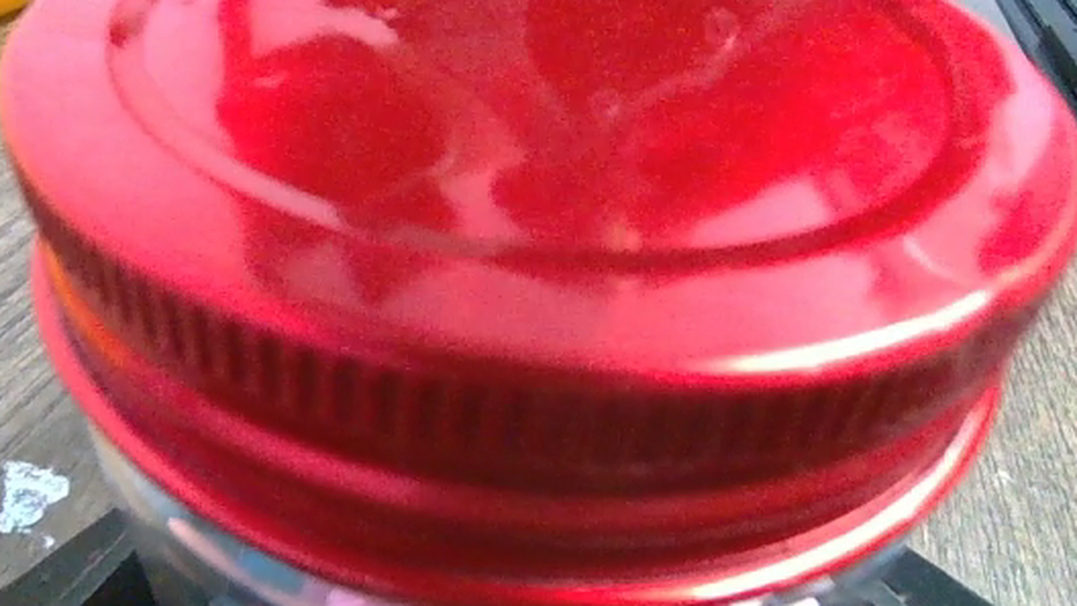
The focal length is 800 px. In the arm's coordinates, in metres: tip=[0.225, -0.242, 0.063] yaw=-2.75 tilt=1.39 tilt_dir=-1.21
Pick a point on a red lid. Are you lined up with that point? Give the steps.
Red lid: at (541, 239)
Where the gripper would land if it went straight down: (476, 522)
Error right in the image ≈ -0.005 m, after correcting for the viewing angle (in raw pixels, the point is right of the landing spot)
Error up in the image ≈ -0.022 m, after correcting for the viewing angle (in raw pixels, the point is above the landing spot)
Image right, in the arm's axes = (cos(yaw), sin(yaw)) = (cos(-2.75), sin(-2.75)) = (-0.924, -0.382)
Image up, in the arm's axes = (-sin(yaw), cos(yaw)) = (0.382, -0.924)
Move = error right × image right + error up × image up = -0.005 × (-0.924, -0.382) + (-0.022) × (0.382, -0.924) = (-0.004, 0.022) m
Goal = tip + move = (0.225, -0.242) + (-0.004, 0.022) = (0.221, -0.220) m
Length of the move = √((-0.004)² + 0.022²) = 0.022 m
Lined up (within 0.02 m)? 0.022 ≥ 0.02, so no
